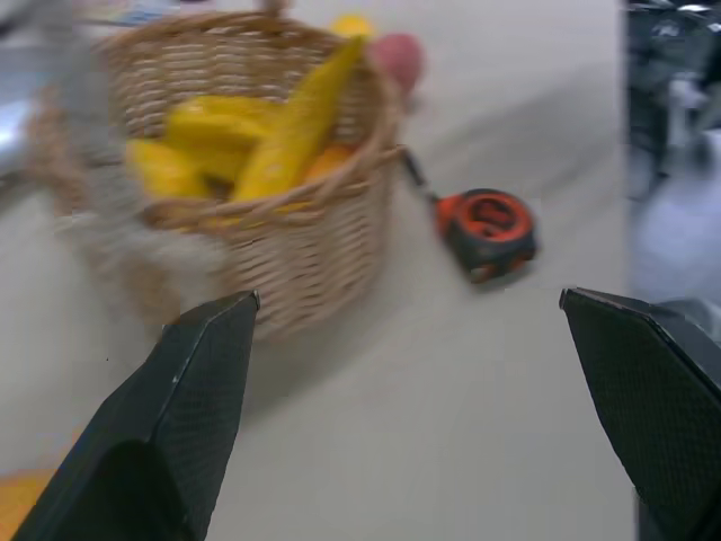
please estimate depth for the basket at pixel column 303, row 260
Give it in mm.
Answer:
203 millimeters
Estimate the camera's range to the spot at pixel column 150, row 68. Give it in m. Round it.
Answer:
0.28 meters
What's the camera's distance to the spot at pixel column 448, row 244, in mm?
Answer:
309 millimeters
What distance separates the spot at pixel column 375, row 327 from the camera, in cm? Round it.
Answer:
27 centimeters
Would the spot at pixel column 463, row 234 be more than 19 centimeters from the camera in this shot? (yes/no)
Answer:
yes
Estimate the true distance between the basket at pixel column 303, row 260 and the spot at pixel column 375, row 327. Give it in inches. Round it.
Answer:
3 inches
